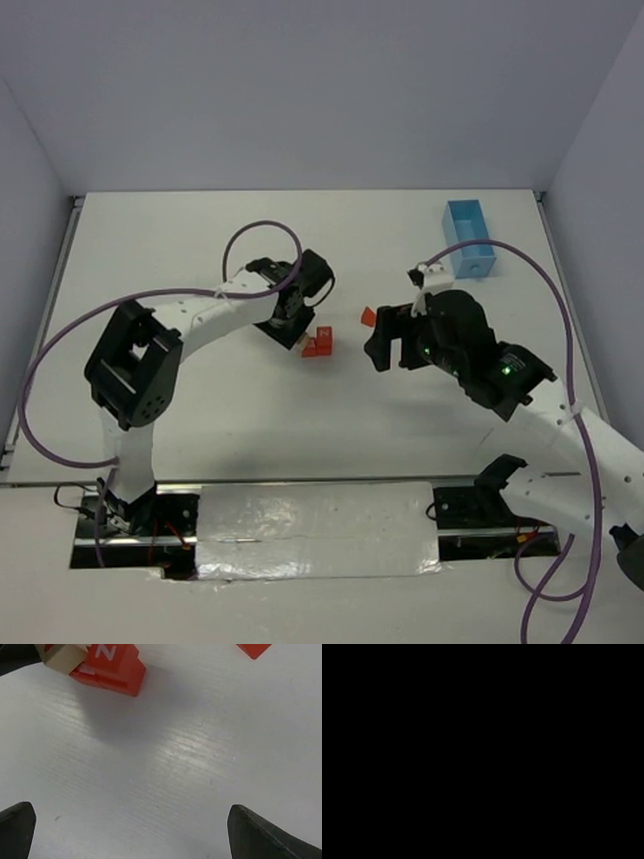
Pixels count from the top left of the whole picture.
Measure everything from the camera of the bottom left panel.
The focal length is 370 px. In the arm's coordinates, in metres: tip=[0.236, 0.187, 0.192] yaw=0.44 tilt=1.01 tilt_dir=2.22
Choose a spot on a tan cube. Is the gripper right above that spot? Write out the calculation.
Tan cube: pixel (63, 656)
Going straight down, the gripper lands at: (200, 808)
Gap right in the picture ~ -0.100 m
Gap up in the picture ~ 0.122 m
Picture right, in the arm's axes = (cos(yaw), sin(yaw)) = (cos(0.44), sin(0.44)) = (0.905, 0.426)
Picture up, in the arm's axes = (-sin(yaw), cos(yaw)) = (-0.426, 0.905)
Move = gap right * picture right + gap up * picture up = -0.100 * (0.905, 0.426) + 0.122 * (-0.426, 0.905) = (-0.142, 0.068) m
New position = tip + move = (0.236, 0.187) + (-0.142, 0.068) = (0.094, 0.255) m
Length of the move = sqrt((-0.142)**2 + 0.068**2) = 0.157 m
Lined up (within 0.02 m)? 0.157 >= 0.02, so no
